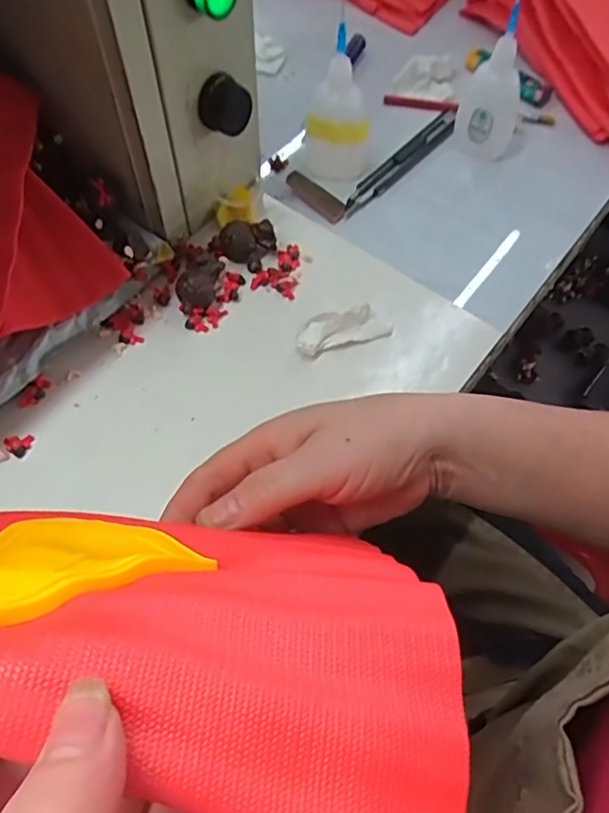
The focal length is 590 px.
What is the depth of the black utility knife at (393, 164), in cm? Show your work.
Edges: (344, 210), (454, 116)
Actual span across the view ≈ 11.3 cm
Span in the image = √((454 - 344)² + (210 - 116)²) = 145 px
Distance from the camera = focal length · actual span / span in the image = 590 · 11.3 / 145 = 46.0 cm
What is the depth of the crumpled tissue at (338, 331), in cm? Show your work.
Edges: (298, 351), (390, 324)
Actual span across the view ≈ 6.3 cm
Span in the image = √((390 - 298)² + (351 - 324)²) = 96 px
Distance from the camera = focal length · actual span / span in the image = 590 · 6.3 / 96 = 38.7 cm
